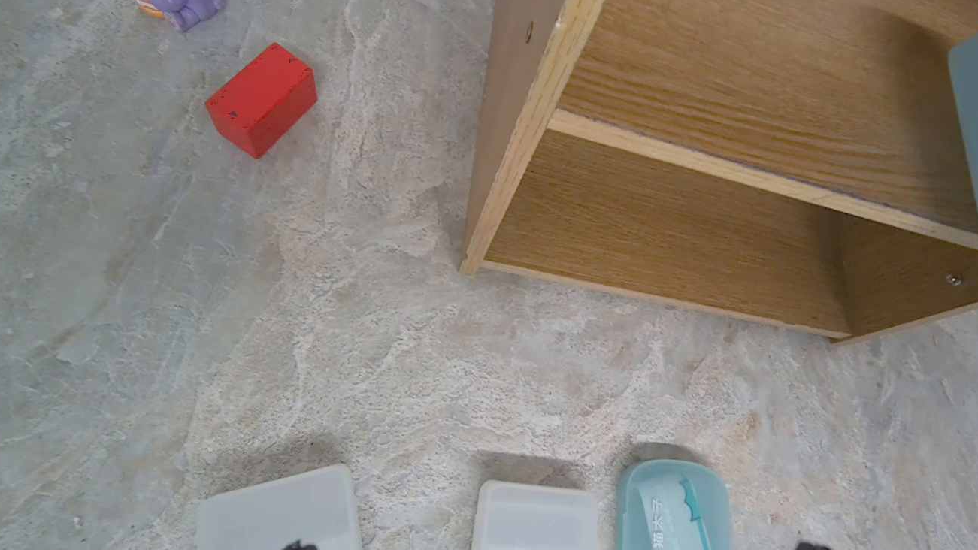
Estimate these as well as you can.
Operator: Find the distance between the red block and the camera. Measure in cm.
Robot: 29.7 cm
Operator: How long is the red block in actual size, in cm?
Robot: 6.1 cm
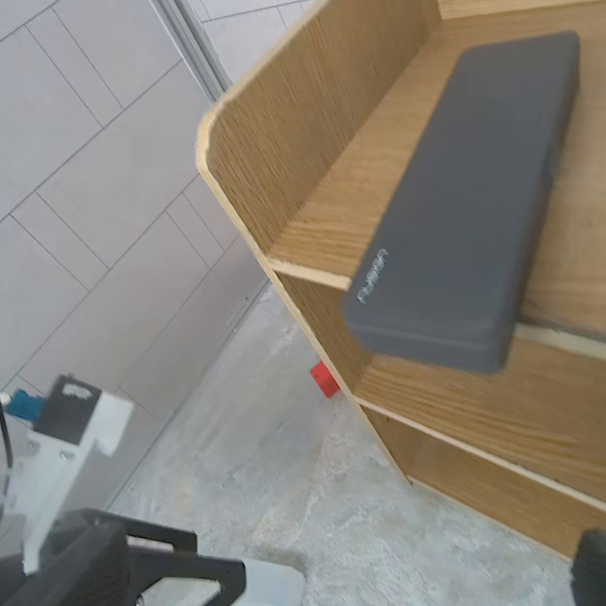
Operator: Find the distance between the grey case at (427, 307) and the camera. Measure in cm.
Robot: 20.1 cm
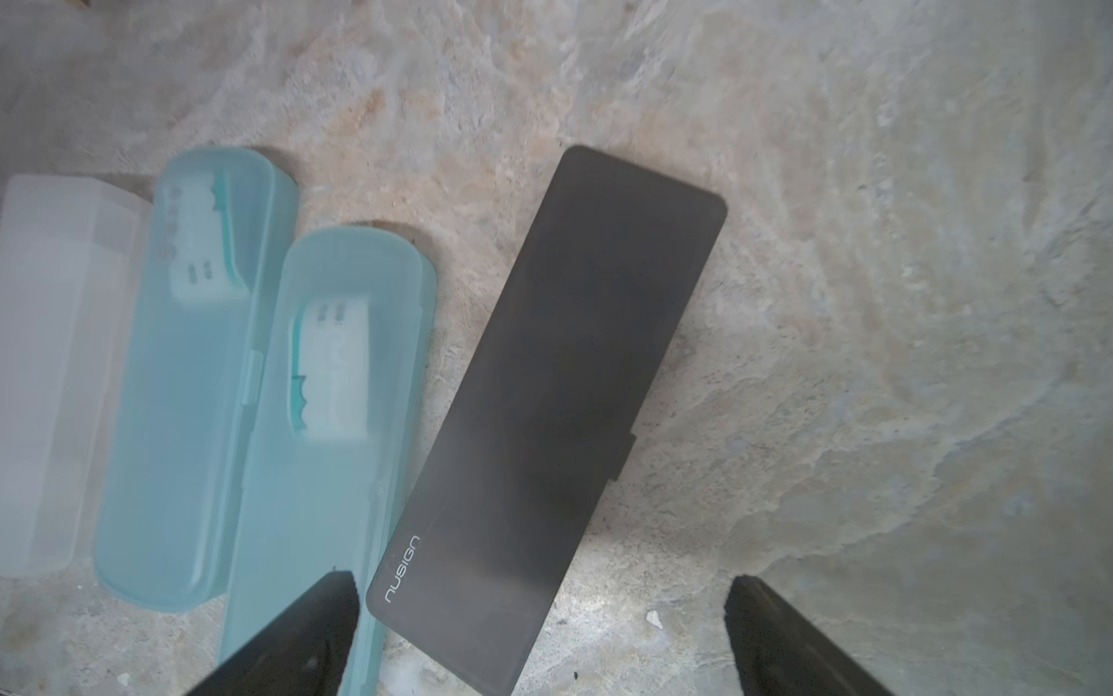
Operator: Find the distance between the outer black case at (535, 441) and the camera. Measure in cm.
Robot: 15.9 cm
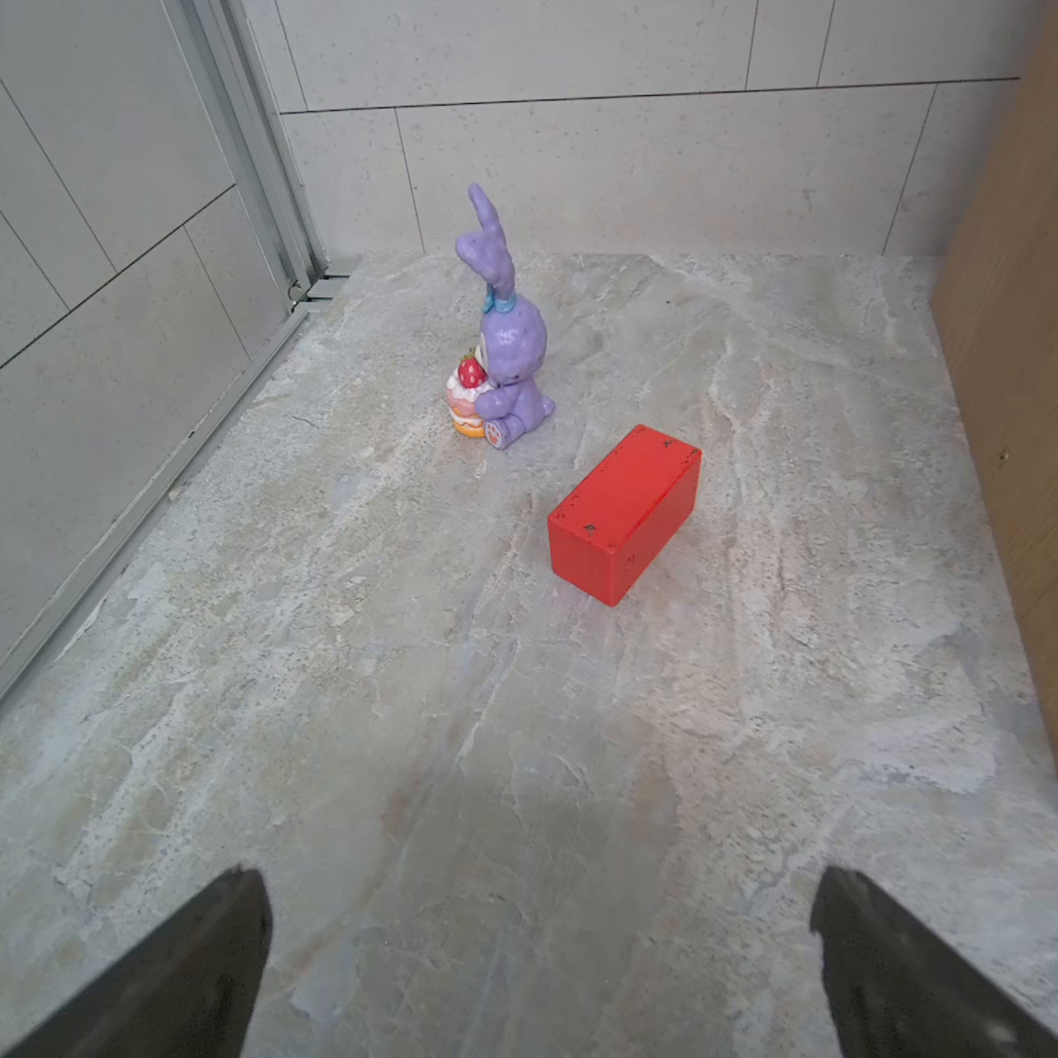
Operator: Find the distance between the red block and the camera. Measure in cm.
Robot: 19.9 cm
